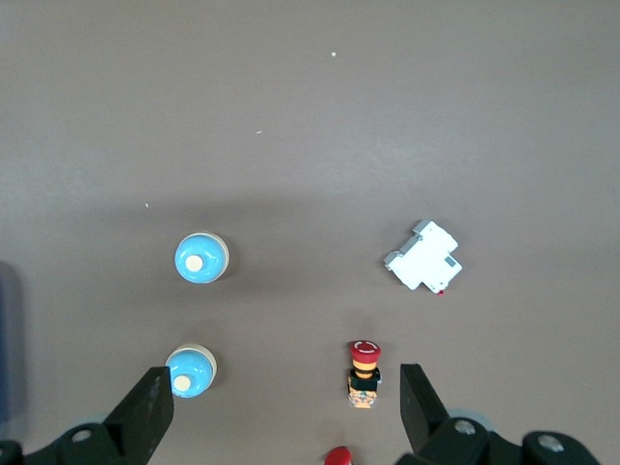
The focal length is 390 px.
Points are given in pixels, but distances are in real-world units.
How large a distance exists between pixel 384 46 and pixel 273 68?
0.443ft

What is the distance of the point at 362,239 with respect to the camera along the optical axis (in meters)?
0.486

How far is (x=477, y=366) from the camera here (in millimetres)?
502

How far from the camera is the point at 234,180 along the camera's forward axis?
1.574 feet

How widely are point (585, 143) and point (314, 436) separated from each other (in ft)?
1.662

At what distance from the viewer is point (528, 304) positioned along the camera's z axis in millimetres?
491

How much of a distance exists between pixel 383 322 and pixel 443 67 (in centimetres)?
32.1

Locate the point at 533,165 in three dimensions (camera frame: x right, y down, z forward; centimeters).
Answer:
(27.3, -8.2, 47.1)

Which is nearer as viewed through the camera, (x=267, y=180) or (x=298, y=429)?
(x=267, y=180)

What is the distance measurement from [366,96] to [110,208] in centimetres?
34.6

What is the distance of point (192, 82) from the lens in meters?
0.466

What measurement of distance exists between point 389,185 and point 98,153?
14.25 inches

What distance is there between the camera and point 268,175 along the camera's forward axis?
0.478 m

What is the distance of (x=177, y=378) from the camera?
1.535 ft

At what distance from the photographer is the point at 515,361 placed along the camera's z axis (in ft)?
1.642

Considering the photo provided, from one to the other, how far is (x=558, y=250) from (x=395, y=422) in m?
0.306

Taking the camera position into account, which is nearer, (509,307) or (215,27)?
(215,27)

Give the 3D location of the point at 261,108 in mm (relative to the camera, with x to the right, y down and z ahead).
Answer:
(-59, -150, 468)

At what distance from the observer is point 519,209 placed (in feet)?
1.566

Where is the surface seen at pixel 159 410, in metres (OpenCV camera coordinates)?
(-0.054, 0.063, 0.137)

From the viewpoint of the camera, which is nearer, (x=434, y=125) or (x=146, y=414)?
(x=146, y=414)
